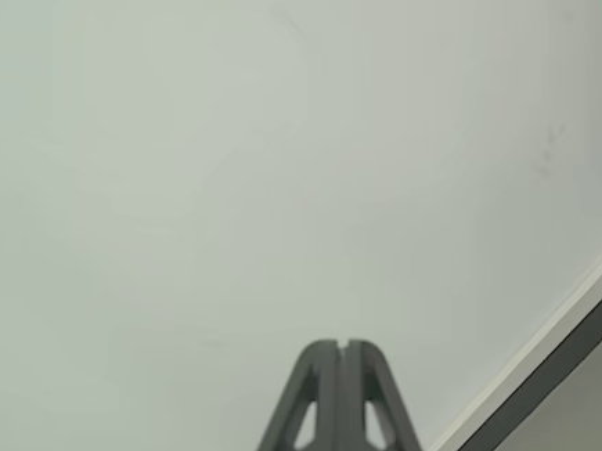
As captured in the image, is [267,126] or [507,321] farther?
[507,321]

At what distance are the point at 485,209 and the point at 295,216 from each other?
0.193 metres

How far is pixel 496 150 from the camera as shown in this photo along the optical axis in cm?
66.5

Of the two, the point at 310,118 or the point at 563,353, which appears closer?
the point at 310,118

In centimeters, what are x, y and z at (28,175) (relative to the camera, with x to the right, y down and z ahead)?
(-25.6, -4.6, 66.7)

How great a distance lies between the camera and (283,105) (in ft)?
2.116

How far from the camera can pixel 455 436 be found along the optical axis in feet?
2.614

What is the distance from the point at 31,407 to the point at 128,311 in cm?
17.6

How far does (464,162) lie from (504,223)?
0.268ft

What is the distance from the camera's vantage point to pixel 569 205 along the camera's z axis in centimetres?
69.0

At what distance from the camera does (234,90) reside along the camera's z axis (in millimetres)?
639

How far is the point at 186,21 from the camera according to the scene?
0.615 meters

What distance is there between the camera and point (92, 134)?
65.3cm

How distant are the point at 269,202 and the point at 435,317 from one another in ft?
0.735

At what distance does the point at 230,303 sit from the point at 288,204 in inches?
5.09

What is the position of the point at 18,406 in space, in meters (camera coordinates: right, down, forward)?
(-0.321, 0.205, 0.771)

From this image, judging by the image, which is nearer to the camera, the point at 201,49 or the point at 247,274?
the point at 201,49

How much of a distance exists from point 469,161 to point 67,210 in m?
0.394

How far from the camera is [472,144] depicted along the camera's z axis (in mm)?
662

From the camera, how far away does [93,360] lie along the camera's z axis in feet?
2.457

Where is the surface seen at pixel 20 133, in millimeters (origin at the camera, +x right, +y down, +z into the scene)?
(-255, -82, 651)
